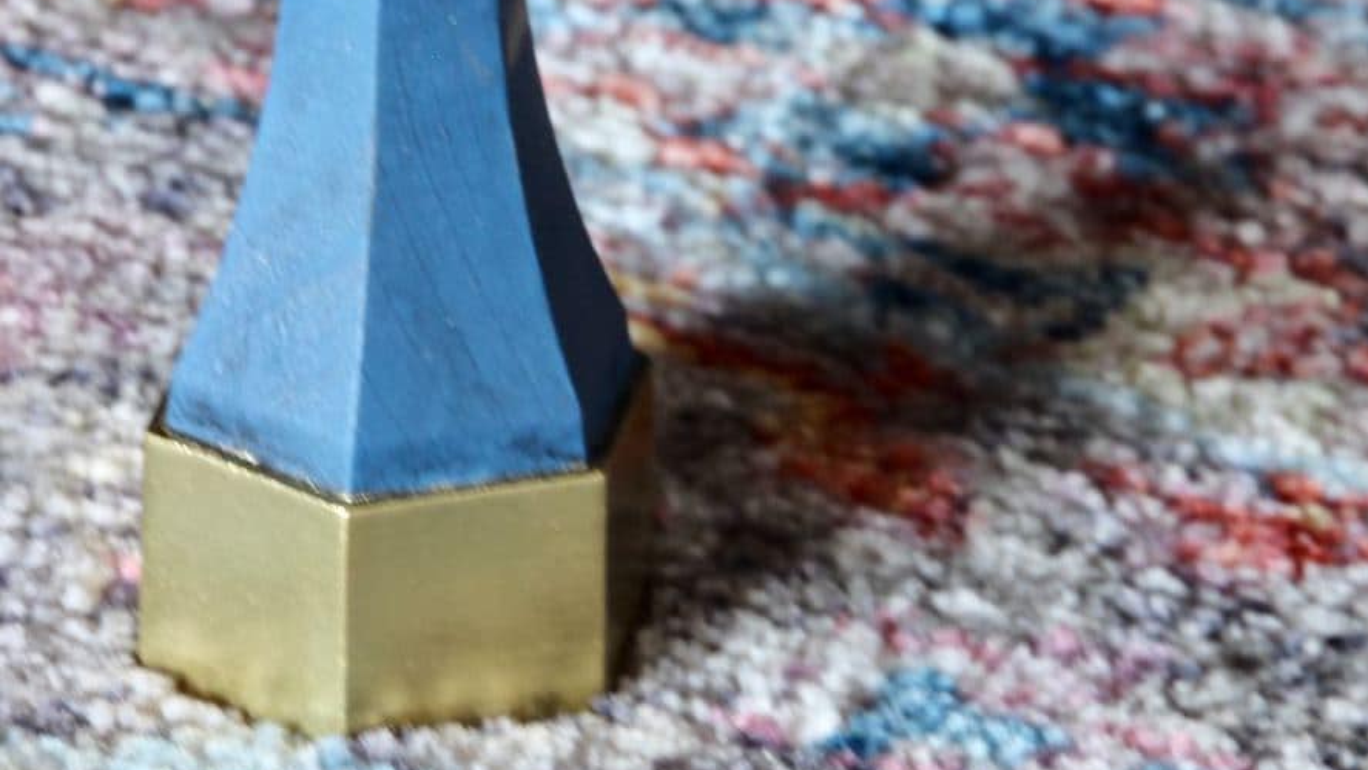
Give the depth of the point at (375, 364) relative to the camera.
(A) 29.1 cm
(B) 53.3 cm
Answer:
B
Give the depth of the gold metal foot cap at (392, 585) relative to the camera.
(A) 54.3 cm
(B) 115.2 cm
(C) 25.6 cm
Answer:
A
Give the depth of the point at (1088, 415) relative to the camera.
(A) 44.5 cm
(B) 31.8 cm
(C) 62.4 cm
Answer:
C
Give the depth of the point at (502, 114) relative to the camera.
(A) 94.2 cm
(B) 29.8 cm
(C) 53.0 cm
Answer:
C
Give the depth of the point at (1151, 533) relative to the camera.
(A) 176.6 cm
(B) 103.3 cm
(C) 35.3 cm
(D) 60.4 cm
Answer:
D
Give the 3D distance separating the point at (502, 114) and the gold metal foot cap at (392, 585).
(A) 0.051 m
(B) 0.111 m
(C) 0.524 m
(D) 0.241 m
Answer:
A
